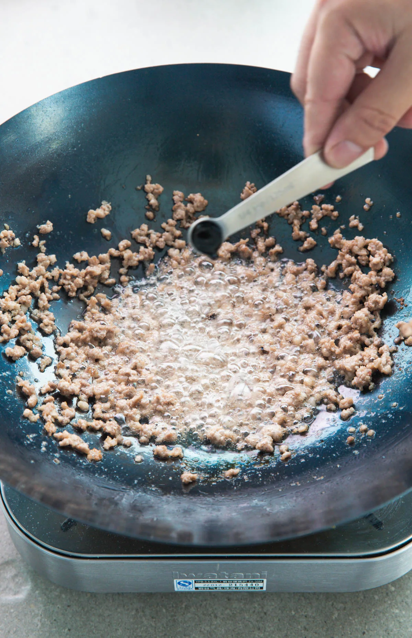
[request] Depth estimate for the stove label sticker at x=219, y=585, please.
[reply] 0.568 m, roughly.
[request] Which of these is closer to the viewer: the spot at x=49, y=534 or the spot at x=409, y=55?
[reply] The spot at x=409, y=55, by the look of it.
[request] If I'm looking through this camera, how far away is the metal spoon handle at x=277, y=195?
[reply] The metal spoon handle at x=277, y=195 sits about 0.516 m away.
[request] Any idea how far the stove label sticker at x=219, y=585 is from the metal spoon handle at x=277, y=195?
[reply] Straight line: 0.240 m.
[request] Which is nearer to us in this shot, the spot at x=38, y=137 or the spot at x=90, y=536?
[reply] It's the spot at x=90, y=536.
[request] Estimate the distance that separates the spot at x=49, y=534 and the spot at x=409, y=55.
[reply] roughly 0.349 m
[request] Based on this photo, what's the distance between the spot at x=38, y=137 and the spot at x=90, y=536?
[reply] About 0.298 m apart.
